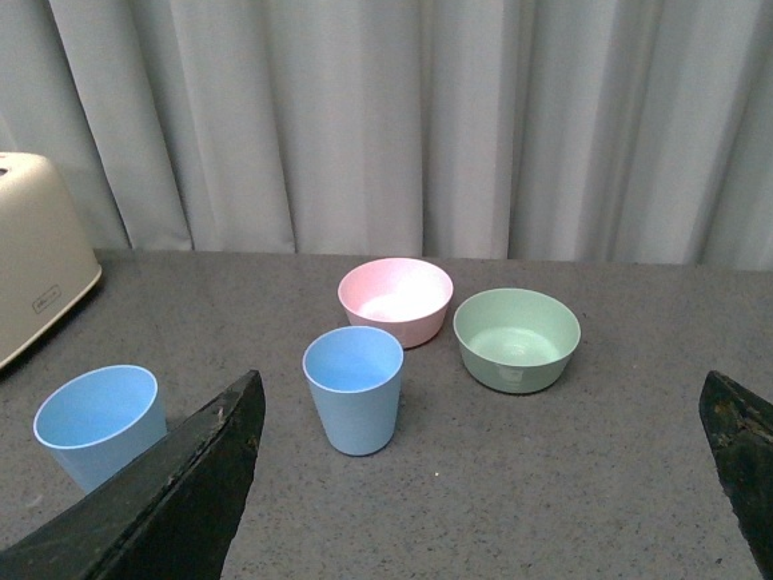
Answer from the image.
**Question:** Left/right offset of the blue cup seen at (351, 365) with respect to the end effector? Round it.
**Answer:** left by 3 inches

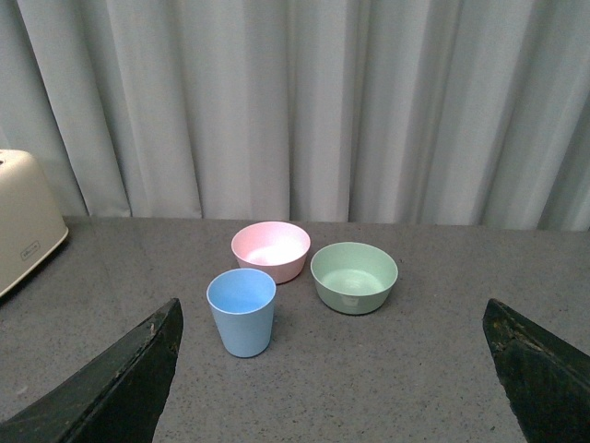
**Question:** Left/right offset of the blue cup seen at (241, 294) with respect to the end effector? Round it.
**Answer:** left by 3 inches

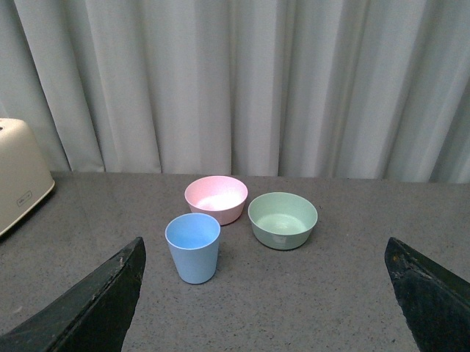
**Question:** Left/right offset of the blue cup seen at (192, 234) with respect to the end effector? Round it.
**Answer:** left by 3 inches

